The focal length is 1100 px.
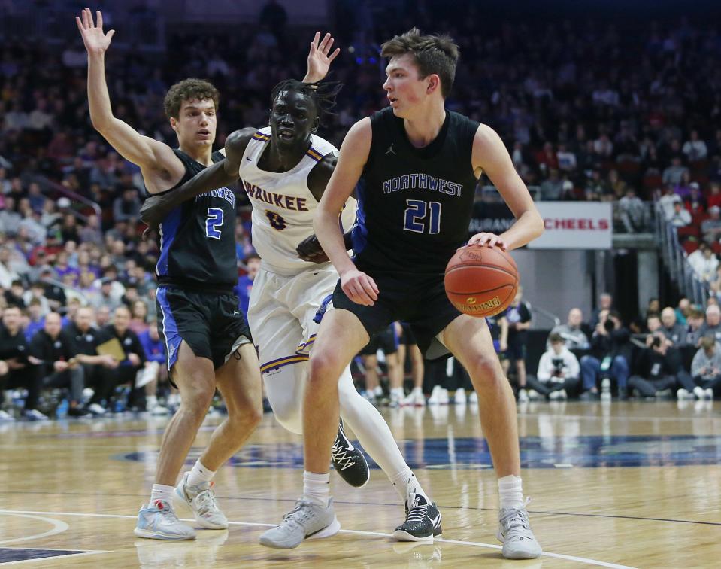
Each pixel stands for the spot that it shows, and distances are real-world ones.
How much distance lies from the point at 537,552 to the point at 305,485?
3.39 ft

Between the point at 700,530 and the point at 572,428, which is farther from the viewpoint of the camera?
the point at 572,428

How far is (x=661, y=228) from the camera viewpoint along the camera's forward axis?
20984 mm

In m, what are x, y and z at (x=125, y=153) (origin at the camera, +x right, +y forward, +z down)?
(-1.12, 5.26, -0.63)

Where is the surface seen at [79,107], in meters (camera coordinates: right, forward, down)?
(-5.63, 22.03, -3.54)

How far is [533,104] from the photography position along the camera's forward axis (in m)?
26.1

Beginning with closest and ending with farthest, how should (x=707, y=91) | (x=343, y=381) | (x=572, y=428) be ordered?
(x=343, y=381) → (x=572, y=428) → (x=707, y=91)

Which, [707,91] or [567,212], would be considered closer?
[567,212]

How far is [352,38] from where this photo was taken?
28.2 metres

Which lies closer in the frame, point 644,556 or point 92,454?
point 644,556

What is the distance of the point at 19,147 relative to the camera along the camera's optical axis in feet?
67.5

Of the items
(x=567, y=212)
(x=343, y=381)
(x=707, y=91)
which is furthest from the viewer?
(x=707, y=91)

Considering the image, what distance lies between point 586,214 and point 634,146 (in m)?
4.73

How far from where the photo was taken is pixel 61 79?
2311 cm

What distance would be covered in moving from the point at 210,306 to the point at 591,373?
1268 cm

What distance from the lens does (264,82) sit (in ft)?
84.0

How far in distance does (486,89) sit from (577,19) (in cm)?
554

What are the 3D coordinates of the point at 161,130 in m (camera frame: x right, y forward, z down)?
(-4.02, 22.19, -3.10)

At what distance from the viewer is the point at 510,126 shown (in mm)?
25359

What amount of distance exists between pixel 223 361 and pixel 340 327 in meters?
1.11

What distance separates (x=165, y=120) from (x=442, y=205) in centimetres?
1891

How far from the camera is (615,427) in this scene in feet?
34.8

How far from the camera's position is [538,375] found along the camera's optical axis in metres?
16.9
